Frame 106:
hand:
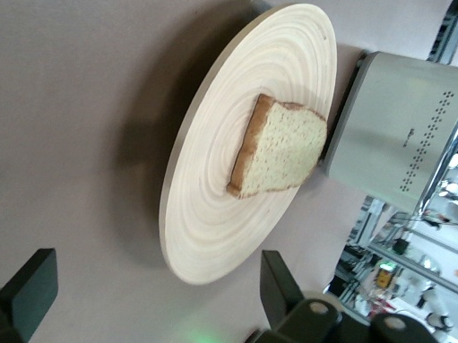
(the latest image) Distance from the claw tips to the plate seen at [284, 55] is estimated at 25.3 cm.
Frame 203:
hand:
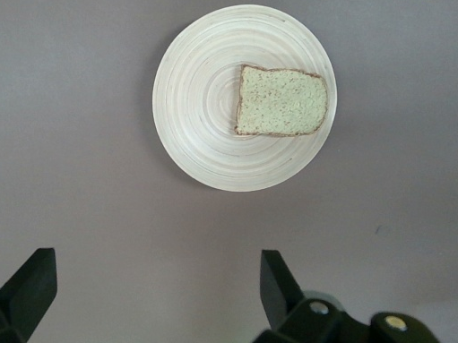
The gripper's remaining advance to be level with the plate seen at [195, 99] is 42.7 cm.
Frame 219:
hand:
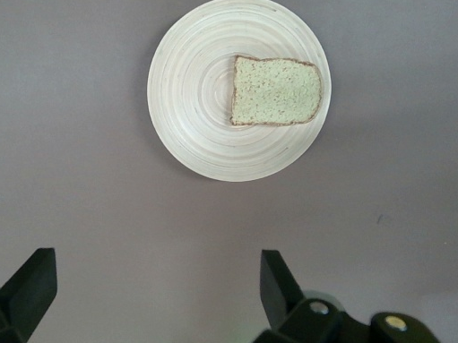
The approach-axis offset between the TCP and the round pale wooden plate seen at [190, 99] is 43.8 cm.
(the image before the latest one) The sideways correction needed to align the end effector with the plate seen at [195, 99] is 3.5 cm to the right.
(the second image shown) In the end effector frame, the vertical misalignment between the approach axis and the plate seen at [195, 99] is 9.1 cm up.
